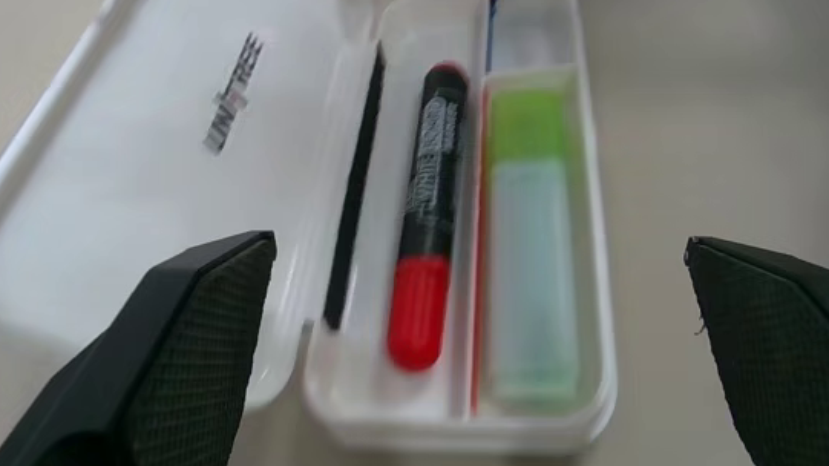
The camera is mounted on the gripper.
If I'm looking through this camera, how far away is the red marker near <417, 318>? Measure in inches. 7.3 inches.
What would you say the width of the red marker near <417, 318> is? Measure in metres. 0.017 metres.
